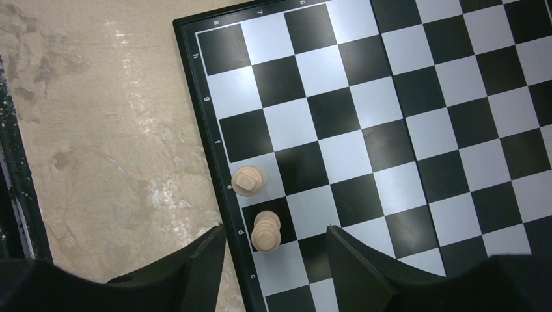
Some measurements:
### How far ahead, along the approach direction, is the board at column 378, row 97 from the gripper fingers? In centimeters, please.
9.4 centimetres

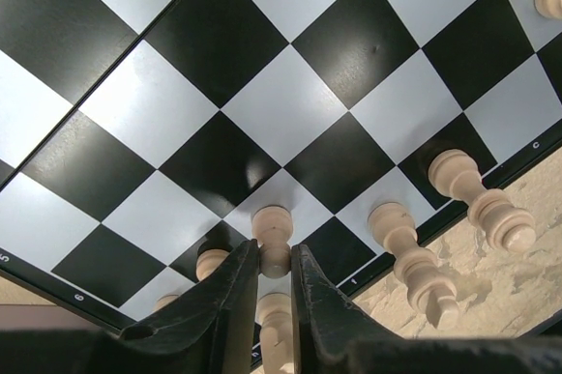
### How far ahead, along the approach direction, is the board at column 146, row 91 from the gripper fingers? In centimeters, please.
2.9 centimetres

